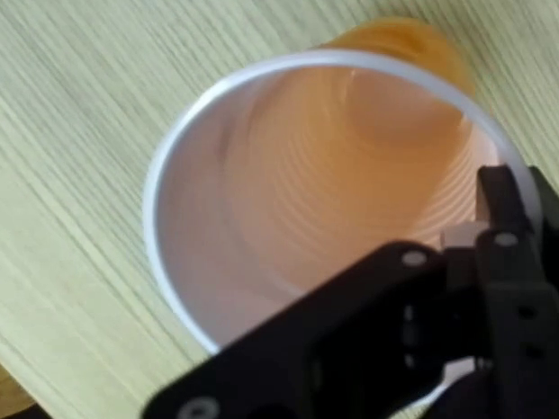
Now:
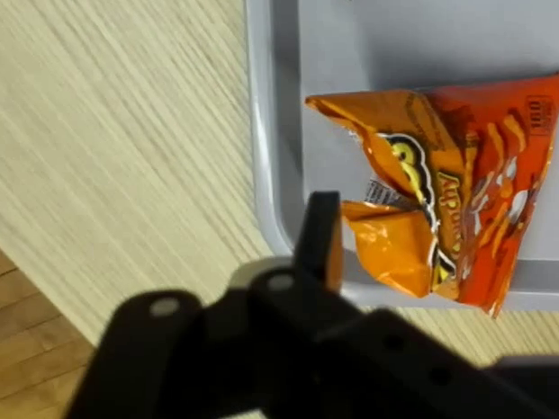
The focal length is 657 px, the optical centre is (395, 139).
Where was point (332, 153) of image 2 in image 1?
out of view
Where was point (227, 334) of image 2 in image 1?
on the gripper
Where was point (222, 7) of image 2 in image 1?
out of view
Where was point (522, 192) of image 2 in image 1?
out of view
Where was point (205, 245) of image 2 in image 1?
out of view
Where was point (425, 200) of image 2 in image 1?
out of view
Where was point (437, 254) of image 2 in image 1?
out of view
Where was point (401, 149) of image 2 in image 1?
out of view
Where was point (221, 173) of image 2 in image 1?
out of view
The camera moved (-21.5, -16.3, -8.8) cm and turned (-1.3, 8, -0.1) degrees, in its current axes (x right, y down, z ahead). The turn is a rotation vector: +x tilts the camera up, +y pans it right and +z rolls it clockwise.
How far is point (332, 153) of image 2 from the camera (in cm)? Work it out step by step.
Same point in image 1: out of view, so can't triangulate
Estimated depth: about 30.9 cm
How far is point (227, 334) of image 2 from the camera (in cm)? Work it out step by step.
Same point in image 1: it moves with the camera, so can't triangulate
Estimated depth: about 10.8 cm
